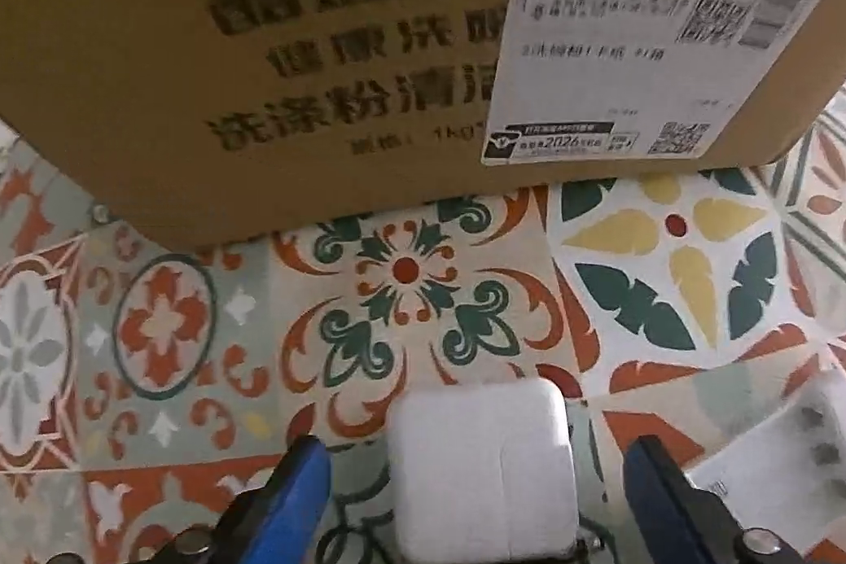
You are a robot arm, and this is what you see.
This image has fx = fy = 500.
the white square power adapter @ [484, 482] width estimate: 1.7 in
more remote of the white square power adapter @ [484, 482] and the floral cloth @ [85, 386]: The floral cloth
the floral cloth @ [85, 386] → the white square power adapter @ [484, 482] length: 6.2 in
